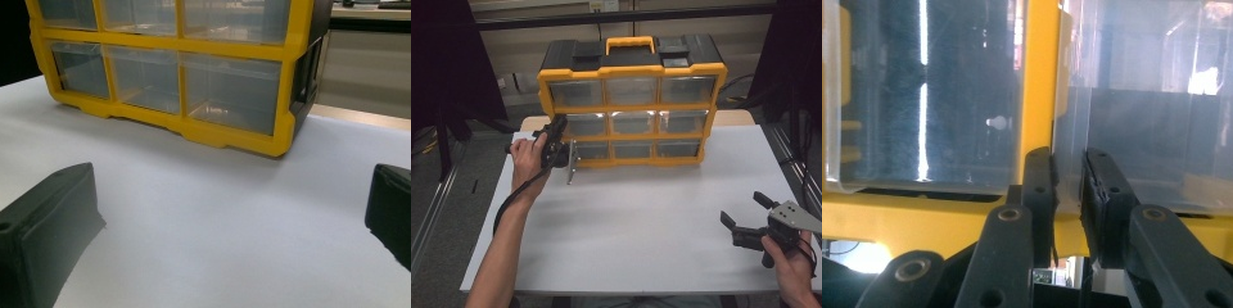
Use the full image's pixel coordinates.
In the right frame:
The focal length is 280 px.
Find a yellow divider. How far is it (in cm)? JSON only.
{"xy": [1039, 83], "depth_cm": 9.3}
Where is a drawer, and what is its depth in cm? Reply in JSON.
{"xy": [1158, 116], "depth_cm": 9.5}
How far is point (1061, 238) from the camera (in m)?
0.092
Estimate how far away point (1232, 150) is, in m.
0.094
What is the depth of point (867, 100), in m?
0.104
